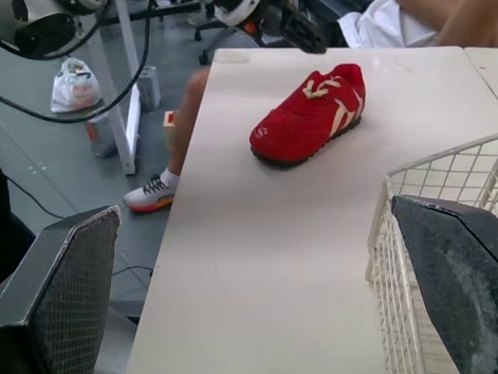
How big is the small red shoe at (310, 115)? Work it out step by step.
Physical size ≈ 14.9 cm
Edges: (254, 154), (363, 79)
Apparent size = √((363 - 254)² + (154 - 79)²) = 132 px
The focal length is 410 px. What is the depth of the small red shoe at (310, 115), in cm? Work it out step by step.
Distance from the camera = focal length × physical size / apparent size = 410 × 14.9 / 132 = 46.3 cm
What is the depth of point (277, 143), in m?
0.42
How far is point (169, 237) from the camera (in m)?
0.38
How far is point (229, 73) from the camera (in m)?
0.60
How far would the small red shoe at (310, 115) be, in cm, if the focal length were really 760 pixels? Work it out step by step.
Distance from the camera = focal length × physical size / apparent size = 760 × 14.9 / 132 = 85.8 cm
